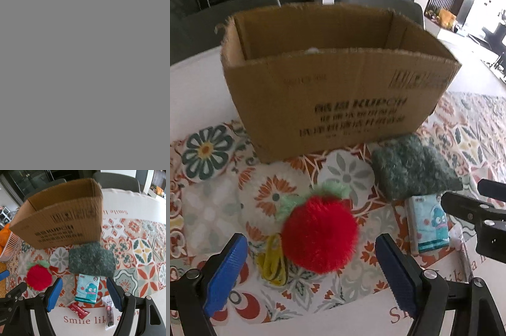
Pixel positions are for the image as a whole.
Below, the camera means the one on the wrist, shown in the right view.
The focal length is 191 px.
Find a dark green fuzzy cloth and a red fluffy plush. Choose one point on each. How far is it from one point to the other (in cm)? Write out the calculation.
Dark green fuzzy cloth: pixel (412, 167), depth ≈ 22.1 cm
Red fluffy plush: pixel (320, 233), depth ≈ 15.8 cm
Offset in the image plane ≈ 13.9 cm
Depth offset = 22.1 - 15.8 = 6.3 cm
Straight-line distance = √(offset in the image plane² + depth offset²) = √(13.9² + 6.3²) = 15.3 cm
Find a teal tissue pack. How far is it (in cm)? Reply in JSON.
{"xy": [429, 224], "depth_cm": 19.5}
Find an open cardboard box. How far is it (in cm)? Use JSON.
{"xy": [332, 84], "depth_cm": 13.3}
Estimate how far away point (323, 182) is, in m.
0.240
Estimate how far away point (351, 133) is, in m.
0.218
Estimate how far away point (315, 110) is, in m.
0.163
